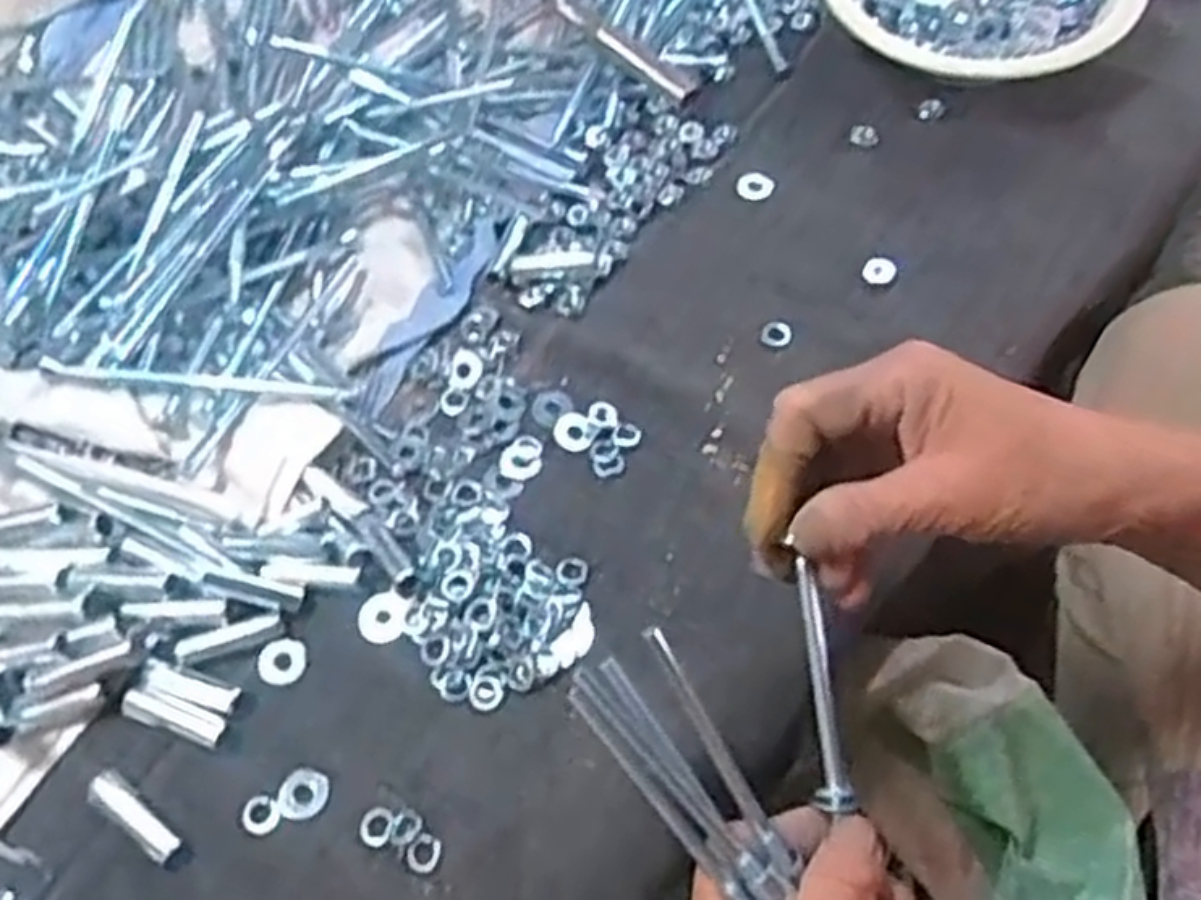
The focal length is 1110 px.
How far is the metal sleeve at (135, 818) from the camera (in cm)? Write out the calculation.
Endpoints: (90, 780), (175, 859)
Real size ~ 4.3 cm
Size in the image = sqrt((175 - 90)**2 + (859 - 780)**2) = 116 px
Depth = focal length * real size / size in the image = 1110 * 4.3 / 116 = 41.1 cm
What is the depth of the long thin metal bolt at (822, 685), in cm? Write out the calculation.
Endpoints: (796, 557), (841, 815)
Real size ~ 9.0 cm
Size in the image = sqrt((841 - 796)**2 + (815 - 557)**2) = 262 px
Depth = focal length * real size / size in the image = 1110 * 9.0 / 262 = 38.1 cm
